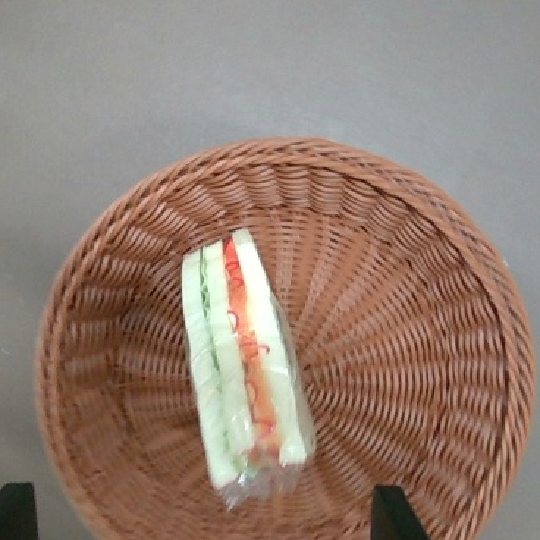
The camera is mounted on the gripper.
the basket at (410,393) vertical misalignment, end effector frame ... 1.4 inches down
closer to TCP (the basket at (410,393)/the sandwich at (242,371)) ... the sandwich
